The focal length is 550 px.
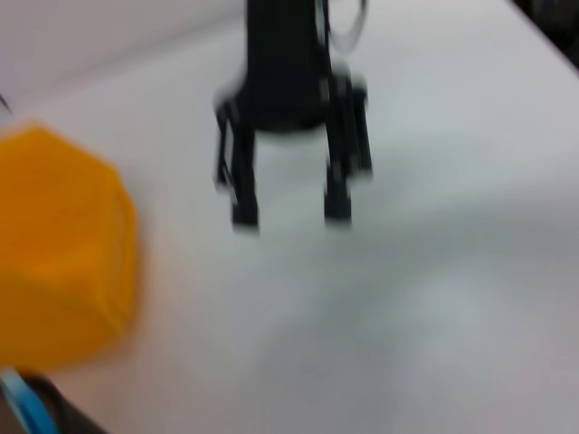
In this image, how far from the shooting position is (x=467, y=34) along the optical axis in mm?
562

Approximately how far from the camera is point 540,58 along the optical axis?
0.50m

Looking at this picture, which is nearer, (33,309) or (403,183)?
(33,309)

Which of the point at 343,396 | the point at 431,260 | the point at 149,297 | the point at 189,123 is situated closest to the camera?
the point at 343,396

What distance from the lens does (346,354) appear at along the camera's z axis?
360mm

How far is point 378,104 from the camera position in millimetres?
528

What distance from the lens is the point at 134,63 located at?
711 millimetres

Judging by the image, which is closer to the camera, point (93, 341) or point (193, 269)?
point (93, 341)

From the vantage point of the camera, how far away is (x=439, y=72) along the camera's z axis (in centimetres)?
53.3

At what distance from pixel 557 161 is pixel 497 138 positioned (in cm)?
5.2

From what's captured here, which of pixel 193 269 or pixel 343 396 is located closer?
pixel 343 396

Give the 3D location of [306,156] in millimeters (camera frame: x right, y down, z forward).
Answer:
(21, -58, 507)

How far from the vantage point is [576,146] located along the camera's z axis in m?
0.42

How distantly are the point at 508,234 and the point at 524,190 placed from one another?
44mm

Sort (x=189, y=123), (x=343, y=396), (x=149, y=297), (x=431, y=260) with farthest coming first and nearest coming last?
(x=189, y=123)
(x=149, y=297)
(x=431, y=260)
(x=343, y=396)

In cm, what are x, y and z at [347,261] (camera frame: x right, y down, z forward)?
(4.8, 3.2, 41.1)

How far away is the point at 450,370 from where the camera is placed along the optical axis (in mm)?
333

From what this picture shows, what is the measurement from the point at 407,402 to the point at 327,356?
0.06 metres

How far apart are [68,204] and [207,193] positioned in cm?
12.3

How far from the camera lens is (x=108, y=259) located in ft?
1.29

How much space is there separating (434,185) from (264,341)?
0.18 m

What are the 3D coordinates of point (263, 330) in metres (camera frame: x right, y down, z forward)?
(-0.014, 0.079, 0.392)

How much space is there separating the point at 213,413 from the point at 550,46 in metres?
0.43
